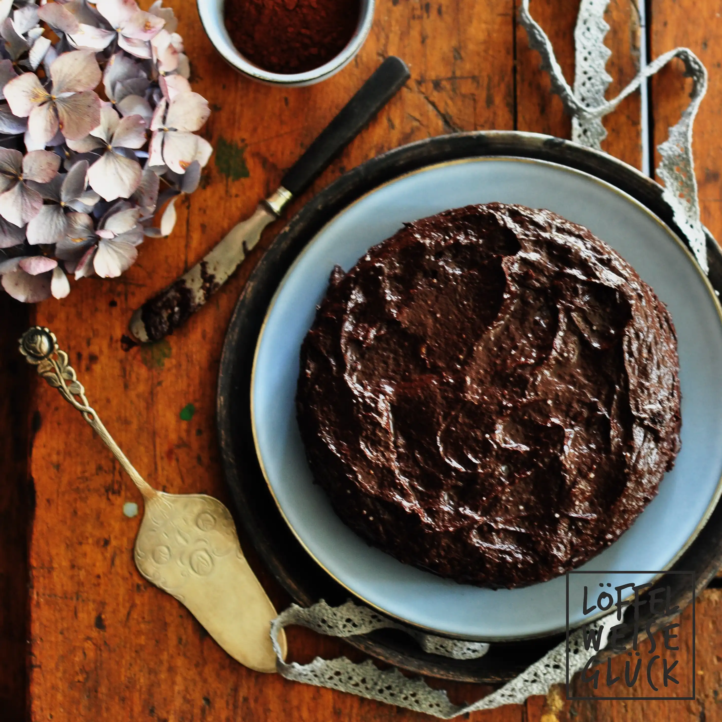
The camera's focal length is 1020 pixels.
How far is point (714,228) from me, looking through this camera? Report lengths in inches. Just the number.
22.8
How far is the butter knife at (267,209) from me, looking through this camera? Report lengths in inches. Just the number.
22.7
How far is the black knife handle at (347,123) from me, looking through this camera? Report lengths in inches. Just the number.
22.7
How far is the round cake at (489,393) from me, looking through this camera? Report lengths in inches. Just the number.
20.4
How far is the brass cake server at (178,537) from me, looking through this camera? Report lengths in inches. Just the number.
22.4
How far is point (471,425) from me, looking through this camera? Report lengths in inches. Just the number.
20.3
